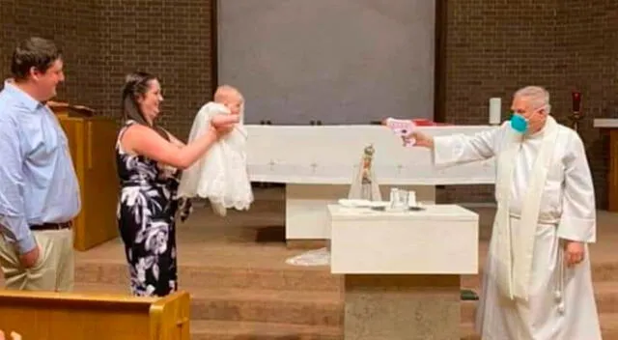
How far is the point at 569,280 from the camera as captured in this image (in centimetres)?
335

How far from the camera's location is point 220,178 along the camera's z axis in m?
3.47

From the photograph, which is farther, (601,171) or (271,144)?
(601,171)

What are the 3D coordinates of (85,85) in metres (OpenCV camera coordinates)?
(-2.39, -0.90, 8.30)

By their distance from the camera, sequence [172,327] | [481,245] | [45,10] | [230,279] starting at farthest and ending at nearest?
1. [45,10]
2. [481,245]
3. [230,279]
4. [172,327]

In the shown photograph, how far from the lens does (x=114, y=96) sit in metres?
8.57

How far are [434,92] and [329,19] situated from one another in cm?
143

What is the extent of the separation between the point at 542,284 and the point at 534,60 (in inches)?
223

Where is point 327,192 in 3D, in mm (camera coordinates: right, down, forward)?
(125, 150, 5152)

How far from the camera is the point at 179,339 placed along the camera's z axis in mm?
2070

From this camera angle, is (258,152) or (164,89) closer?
(258,152)

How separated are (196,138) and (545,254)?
155cm

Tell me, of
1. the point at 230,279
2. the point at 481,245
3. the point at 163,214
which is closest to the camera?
the point at 163,214

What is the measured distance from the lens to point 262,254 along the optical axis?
5098mm

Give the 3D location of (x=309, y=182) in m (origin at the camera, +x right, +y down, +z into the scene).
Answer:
(0.00, 0.08, 4.98)

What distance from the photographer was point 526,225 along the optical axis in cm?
329

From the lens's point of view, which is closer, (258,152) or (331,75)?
(258,152)

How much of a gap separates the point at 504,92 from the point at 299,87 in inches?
89.7

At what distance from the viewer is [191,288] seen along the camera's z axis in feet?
15.1

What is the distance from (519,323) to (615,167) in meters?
4.72

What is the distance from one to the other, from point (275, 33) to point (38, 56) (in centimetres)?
655

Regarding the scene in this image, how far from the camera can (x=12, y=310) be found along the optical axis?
2088 mm

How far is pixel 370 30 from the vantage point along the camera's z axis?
879cm
